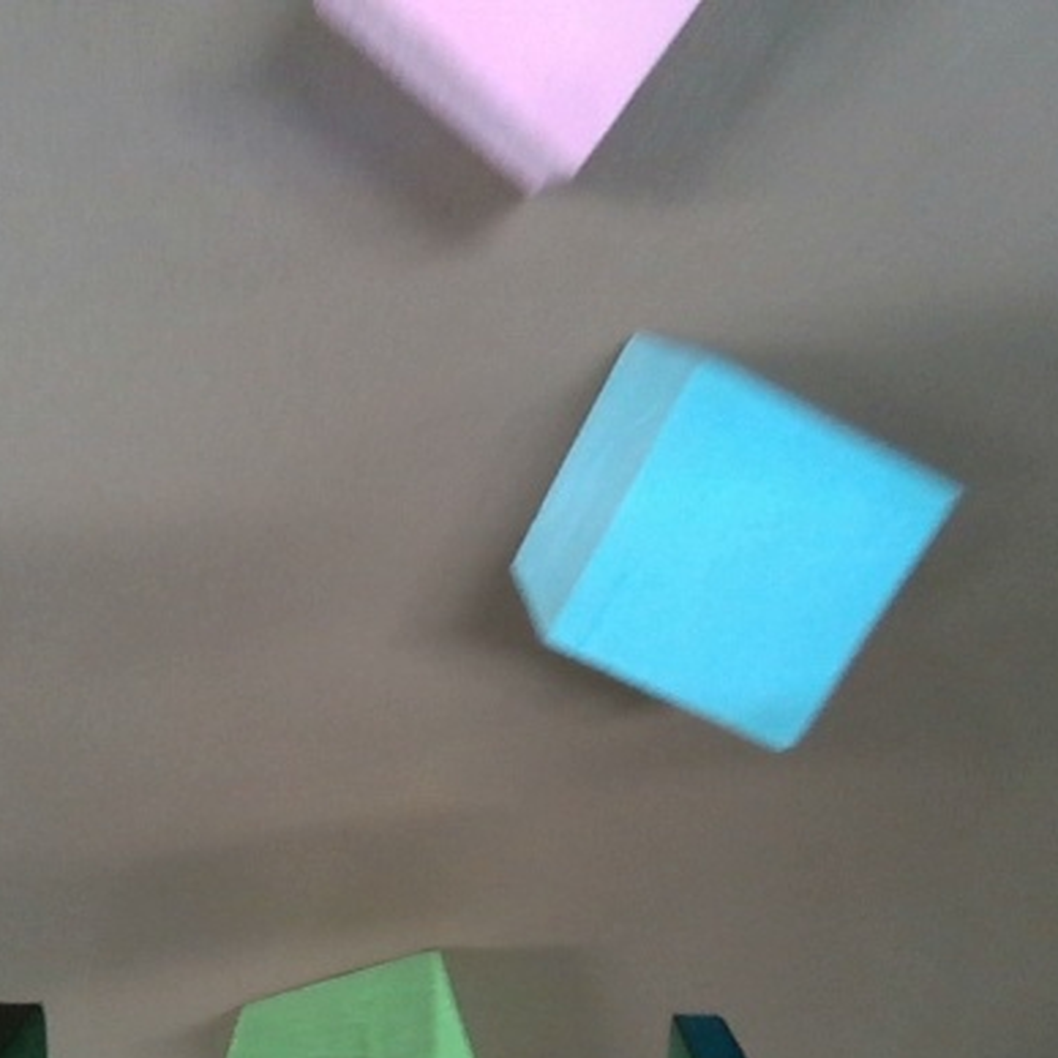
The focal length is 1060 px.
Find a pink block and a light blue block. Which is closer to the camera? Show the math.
Pink block: at (530, 80), depth ≈ 17.1 cm
Light blue block: at (723, 543), depth ≈ 19.9 cm
Comparison: 17.1 < 19.9
Answer: pink block
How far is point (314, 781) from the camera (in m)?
0.281
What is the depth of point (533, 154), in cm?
19.5
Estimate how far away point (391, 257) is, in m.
0.235
